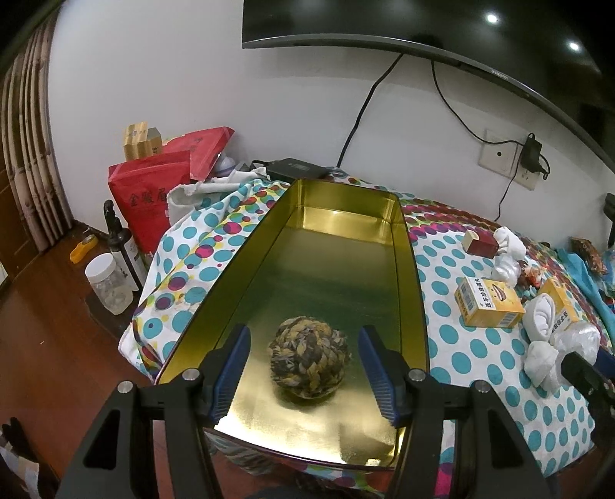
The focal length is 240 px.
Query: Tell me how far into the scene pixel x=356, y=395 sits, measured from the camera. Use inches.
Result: 6.2 inches
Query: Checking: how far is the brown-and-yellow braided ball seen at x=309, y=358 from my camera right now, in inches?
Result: 5.2 inches
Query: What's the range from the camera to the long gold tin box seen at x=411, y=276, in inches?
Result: 7.7 inches
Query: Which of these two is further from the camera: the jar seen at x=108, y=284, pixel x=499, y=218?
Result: pixel x=499, y=218
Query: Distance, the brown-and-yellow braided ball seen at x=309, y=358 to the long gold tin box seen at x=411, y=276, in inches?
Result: 4.8 inches
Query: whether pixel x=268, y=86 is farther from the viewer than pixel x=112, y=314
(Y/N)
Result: Y
